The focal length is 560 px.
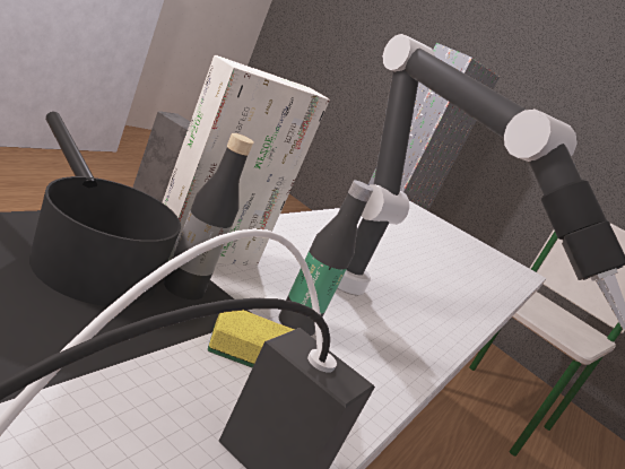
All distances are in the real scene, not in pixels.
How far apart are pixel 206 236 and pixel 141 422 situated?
0.876 ft

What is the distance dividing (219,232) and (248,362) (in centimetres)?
17.3

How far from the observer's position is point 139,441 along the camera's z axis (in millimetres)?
509

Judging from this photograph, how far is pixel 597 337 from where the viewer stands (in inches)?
86.24

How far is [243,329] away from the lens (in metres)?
0.687

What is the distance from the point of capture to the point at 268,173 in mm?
864

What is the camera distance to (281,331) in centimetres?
72.1

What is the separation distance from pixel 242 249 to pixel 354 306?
220mm

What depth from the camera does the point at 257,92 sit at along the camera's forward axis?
775 mm

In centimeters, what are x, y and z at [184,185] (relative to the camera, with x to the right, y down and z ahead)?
(-18.4, -7.0, 79.9)

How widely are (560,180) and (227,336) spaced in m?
0.445

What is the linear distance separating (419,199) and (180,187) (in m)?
1.969

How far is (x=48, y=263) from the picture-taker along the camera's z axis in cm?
65.1

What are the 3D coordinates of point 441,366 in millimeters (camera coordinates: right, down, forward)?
(205, 211, 906)

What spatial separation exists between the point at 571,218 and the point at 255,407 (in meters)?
0.434

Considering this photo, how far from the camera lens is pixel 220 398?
0.610 meters

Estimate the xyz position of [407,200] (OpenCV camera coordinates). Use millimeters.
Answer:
(165, -59, 988)

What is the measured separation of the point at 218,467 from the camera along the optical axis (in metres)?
0.522
